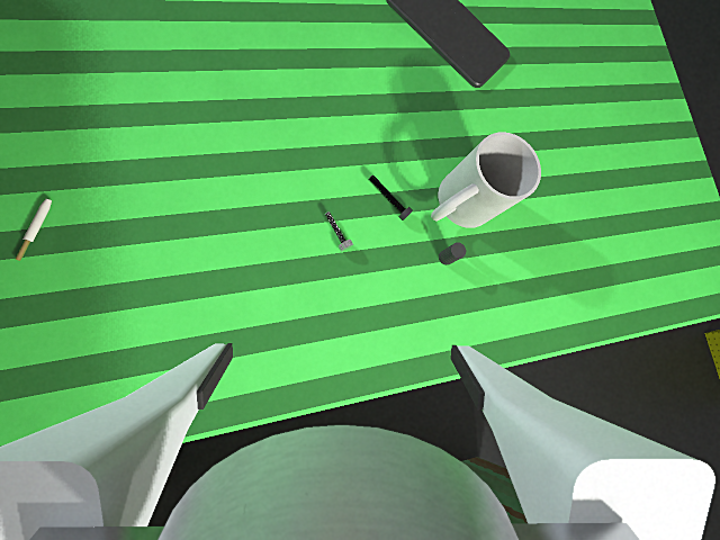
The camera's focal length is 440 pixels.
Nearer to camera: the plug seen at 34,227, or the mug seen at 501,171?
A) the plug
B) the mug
A
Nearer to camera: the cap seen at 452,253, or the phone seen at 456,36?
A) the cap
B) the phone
A
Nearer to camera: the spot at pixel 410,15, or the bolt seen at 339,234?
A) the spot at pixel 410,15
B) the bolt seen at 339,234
B
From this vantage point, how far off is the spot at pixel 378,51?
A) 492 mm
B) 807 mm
A
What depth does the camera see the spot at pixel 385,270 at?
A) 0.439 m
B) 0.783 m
A
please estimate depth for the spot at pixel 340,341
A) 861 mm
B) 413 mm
B
